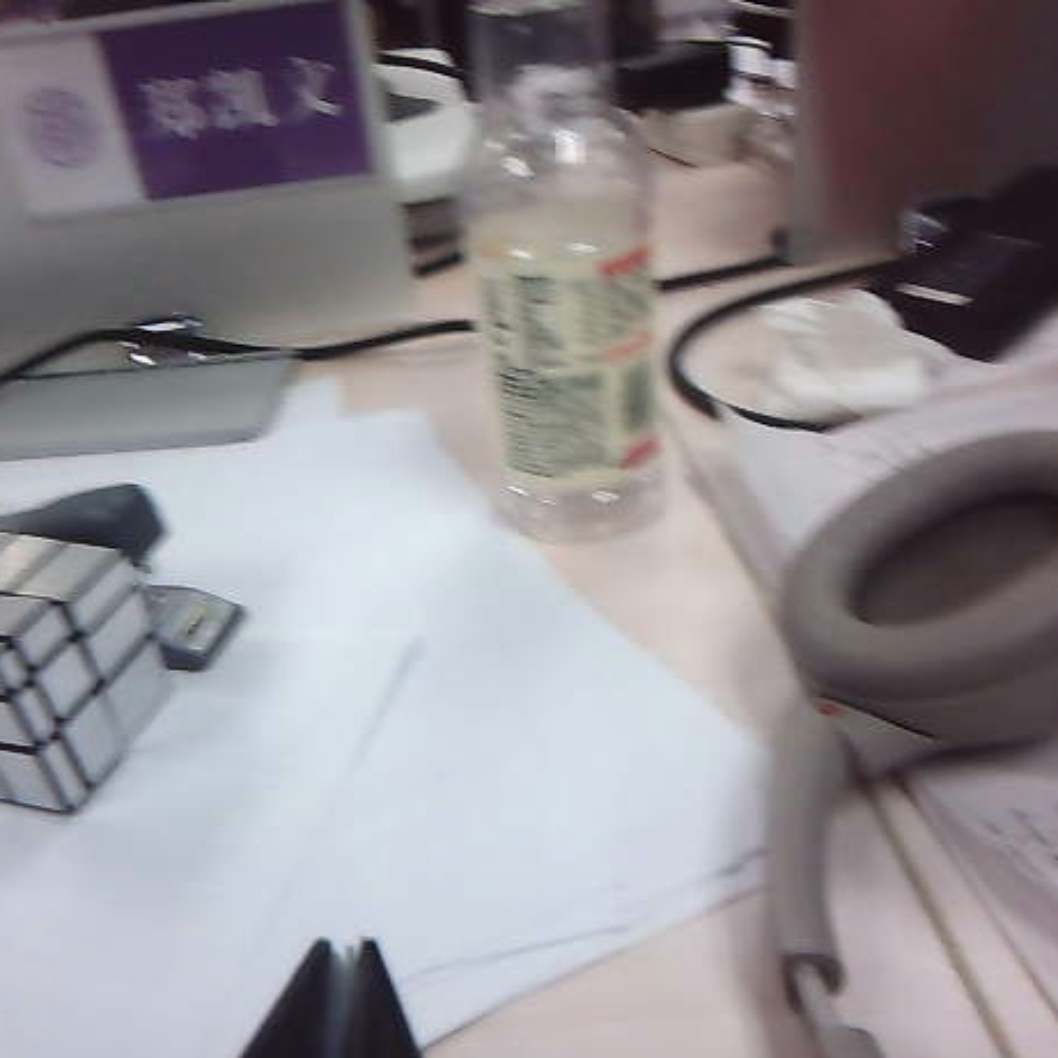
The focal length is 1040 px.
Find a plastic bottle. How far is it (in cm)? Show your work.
Pixel: (565, 322)
Edges: (469, 270), (651, 266)
Apparent size = sqrt((651 - 469)^2 + (270 - 266)^2) = 182 px
Real size ≈ 6.0 cm
Depth = focal length * real size / apparent size = 1040 * 6.0 / 182 = 34.3 cm
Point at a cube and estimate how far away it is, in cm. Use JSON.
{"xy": [3, 662], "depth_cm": 27.6}
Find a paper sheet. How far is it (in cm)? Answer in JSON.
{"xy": [382, 779], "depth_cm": 30.0}
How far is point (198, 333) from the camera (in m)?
0.587
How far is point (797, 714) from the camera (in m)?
0.268
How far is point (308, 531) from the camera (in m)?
0.420
